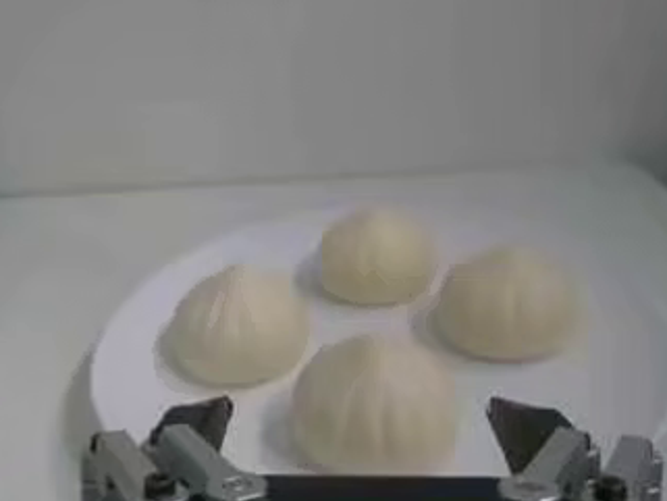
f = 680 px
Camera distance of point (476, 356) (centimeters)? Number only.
39.0
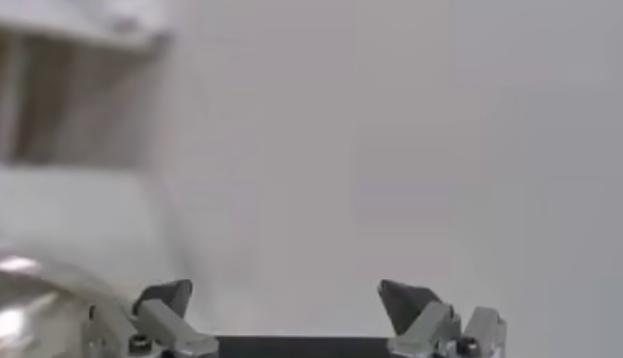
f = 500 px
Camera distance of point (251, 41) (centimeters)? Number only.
63.8
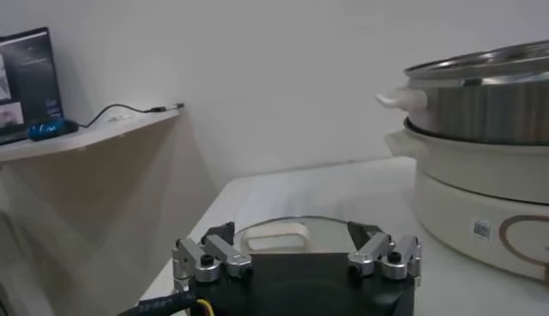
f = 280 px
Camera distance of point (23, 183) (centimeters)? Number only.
86.8
